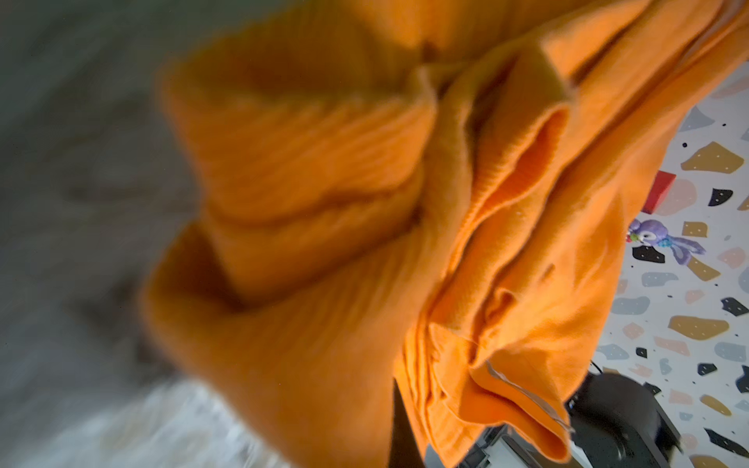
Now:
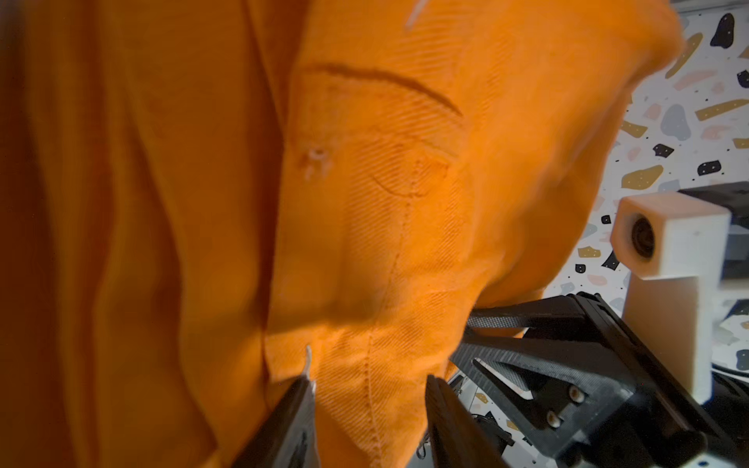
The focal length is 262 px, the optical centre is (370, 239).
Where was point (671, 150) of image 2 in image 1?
out of view
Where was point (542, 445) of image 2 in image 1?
out of view
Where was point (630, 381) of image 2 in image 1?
out of view
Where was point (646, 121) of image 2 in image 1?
out of view
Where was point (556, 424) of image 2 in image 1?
out of view
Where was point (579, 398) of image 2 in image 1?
out of view
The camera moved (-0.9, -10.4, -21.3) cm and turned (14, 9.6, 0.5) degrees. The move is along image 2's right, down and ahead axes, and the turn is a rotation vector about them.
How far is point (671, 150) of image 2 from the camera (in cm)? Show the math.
Match in image 1: out of view, so can't triangulate
Estimated depth ≈ 50.1 cm
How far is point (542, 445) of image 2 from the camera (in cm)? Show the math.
Match in image 1: out of view, so can't triangulate
Estimated depth ≈ 14.0 cm
